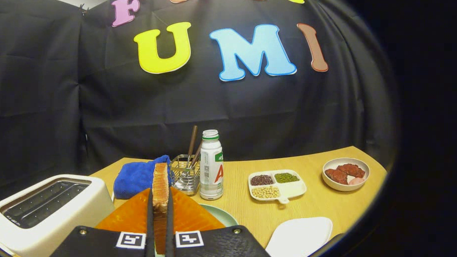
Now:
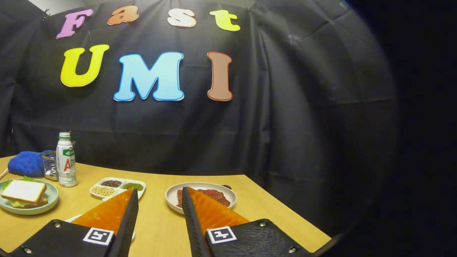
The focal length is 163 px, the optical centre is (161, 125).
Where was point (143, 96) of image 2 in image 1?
[255, 72]
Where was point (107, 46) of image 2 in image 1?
[187, 23]
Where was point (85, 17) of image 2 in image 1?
[139, 0]
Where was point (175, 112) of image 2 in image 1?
[289, 86]
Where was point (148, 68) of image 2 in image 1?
[249, 42]
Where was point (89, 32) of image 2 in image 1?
[153, 13]
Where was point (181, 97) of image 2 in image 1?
[294, 70]
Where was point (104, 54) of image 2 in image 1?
[188, 32]
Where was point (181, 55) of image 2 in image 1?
[276, 27]
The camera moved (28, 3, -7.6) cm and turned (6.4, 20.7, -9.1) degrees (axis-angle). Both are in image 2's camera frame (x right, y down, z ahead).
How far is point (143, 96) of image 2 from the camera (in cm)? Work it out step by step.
In image 1: (255, 72)
Lens distortion: too large to triangulate
Depth ~ 77.9 cm
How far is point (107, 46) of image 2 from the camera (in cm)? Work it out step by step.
In image 1: (187, 23)
Lens distortion: too large to triangulate
Depth ~ 82.5 cm
